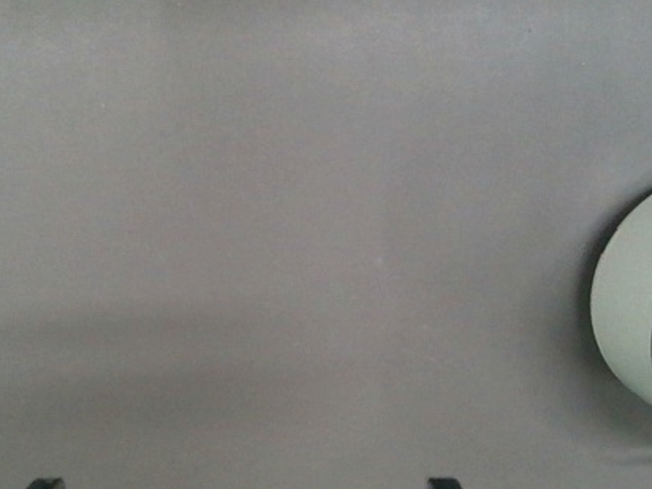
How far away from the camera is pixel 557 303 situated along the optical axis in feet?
2.093

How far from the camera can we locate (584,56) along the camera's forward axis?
0.594 metres

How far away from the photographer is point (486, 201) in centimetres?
61.5

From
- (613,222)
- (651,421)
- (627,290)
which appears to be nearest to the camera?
(627,290)

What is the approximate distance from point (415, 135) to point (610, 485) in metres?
0.440

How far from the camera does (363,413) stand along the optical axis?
0.649 m

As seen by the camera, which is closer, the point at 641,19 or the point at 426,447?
the point at 641,19

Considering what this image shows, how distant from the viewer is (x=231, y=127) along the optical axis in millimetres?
586

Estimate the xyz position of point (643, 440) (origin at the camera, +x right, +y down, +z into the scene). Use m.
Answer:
(0.340, 0.212, 0.672)

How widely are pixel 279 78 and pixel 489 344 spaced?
1.115 ft

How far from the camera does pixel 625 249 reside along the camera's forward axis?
0.590 metres

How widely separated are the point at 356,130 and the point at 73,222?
0.959 ft

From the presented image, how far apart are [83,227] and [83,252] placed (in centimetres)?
2.6

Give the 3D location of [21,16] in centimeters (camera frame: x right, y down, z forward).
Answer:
(-28.3, -21.1, 55.6)

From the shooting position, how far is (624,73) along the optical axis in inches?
23.60

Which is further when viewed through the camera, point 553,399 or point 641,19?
point 553,399

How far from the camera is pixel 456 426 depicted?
0.657m

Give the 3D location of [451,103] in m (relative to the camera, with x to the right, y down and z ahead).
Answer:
(0.116, -0.131, 0.595)

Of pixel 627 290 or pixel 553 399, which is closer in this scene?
pixel 627 290

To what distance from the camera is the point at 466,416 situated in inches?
25.82

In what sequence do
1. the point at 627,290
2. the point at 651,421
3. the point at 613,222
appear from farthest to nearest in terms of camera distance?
1. the point at 651,421
2. the point at 613,222
3. the point at 627,290

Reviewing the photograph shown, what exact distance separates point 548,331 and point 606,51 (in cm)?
27.2

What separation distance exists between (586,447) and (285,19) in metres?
0.539
